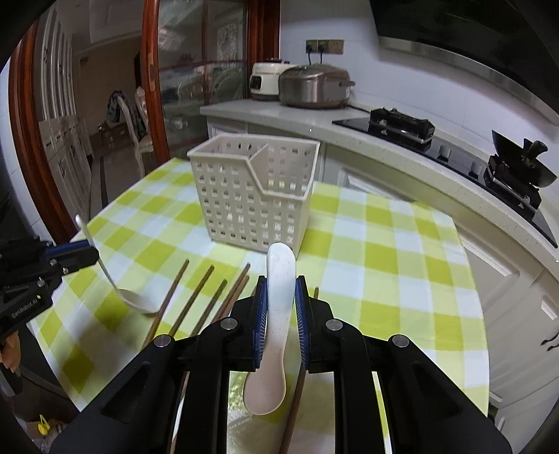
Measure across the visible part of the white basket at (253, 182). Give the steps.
Real size ≈ 16.1 cm
Edge pixels: (239, 246), (255, 135)
Size in pixels = √((255 − 239)² + (246 − 135)²) = 112 px
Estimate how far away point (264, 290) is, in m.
0.111
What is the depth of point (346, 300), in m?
0.256
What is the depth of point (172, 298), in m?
0.247
